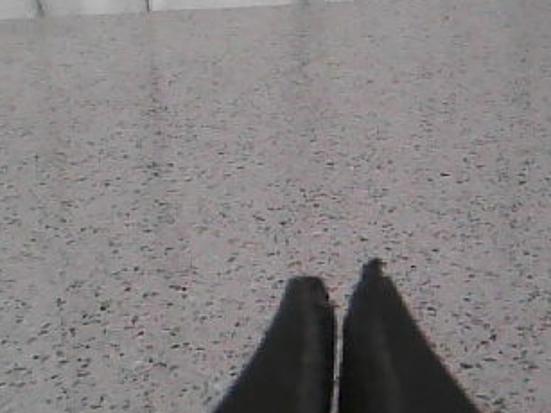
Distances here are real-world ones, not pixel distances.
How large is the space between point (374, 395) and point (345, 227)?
245mm

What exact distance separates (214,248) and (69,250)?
5.3 centimetres

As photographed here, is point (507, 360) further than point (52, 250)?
No

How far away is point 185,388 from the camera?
0.858 feet

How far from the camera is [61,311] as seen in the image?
30.0cm

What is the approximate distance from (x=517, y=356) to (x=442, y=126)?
166 millimetres

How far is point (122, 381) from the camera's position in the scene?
26.7cm

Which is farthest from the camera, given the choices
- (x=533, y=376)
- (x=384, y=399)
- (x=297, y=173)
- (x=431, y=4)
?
(x=431, y=4)

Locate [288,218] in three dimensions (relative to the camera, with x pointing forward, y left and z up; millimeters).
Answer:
(341, -5, -4)

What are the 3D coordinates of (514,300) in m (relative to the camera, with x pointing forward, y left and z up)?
(0.283, -0.076, -0.030)

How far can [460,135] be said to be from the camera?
39.4 cm

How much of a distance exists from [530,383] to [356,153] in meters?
0.157

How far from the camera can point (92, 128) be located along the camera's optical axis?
0.432m

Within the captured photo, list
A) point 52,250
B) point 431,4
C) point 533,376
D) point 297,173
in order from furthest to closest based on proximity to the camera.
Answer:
1. point 431,4
2. point 297,173
3. point 52,250
4. point 533,376

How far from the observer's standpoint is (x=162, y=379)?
26.7 cm

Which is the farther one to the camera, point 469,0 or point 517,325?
point 469,0

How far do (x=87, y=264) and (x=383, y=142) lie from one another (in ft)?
0.467

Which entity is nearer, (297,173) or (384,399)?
(384,399)

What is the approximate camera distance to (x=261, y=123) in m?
0.422

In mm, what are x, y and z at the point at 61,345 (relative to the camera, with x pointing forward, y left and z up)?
(285, 65, -41)

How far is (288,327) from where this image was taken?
0.326ft

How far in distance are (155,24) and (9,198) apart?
231 mm

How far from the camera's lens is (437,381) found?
0.089 metres
